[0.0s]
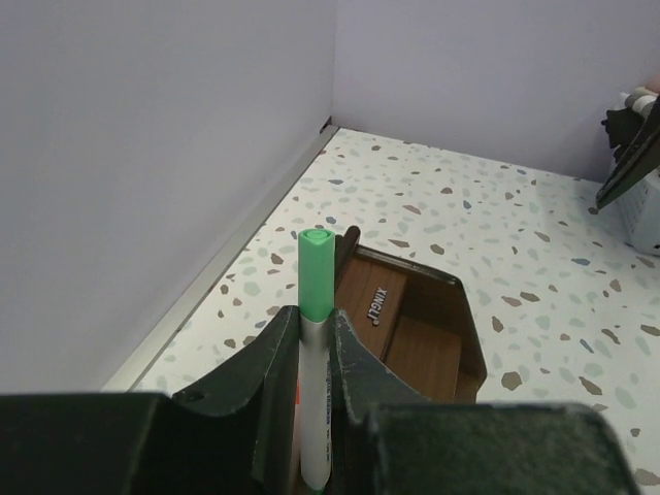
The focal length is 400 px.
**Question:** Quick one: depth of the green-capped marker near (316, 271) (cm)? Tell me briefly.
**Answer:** 13.3cm, roughly.

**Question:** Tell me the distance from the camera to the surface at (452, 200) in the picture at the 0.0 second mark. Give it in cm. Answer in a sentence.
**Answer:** The depth is 55.7cm.

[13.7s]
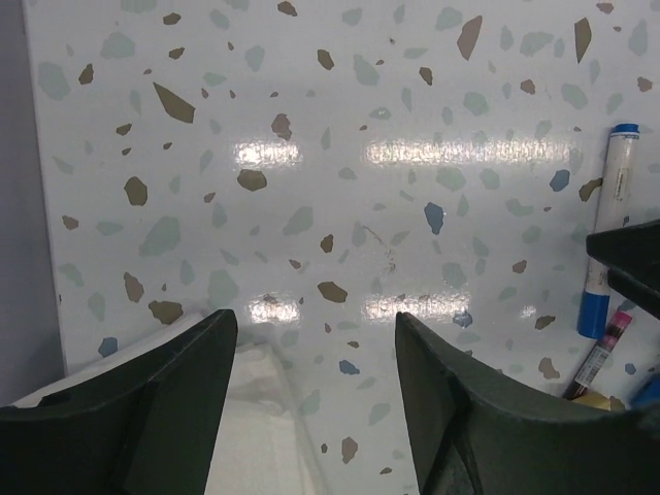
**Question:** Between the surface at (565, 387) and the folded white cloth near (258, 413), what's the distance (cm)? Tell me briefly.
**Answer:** Around 22.1cm.

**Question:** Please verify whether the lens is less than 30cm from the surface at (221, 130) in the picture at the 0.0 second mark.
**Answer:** No.

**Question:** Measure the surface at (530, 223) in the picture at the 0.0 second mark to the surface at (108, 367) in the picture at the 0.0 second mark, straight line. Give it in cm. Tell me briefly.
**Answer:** approx 50.7cm

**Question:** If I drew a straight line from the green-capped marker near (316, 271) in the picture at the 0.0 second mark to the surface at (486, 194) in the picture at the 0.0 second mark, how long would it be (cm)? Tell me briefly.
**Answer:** Around 49.9cm.

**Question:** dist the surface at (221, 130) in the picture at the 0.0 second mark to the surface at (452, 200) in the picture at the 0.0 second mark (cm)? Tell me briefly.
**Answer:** Roughly 31.7cm in a straight line.

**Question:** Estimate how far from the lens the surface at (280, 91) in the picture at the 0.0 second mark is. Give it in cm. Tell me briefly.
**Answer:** Maybe 53.4cm.

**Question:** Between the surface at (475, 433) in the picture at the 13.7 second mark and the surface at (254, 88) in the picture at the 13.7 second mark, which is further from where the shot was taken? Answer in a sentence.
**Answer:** The surface at (254, 88) in the picture at the 13.7 second mark lies farther out.

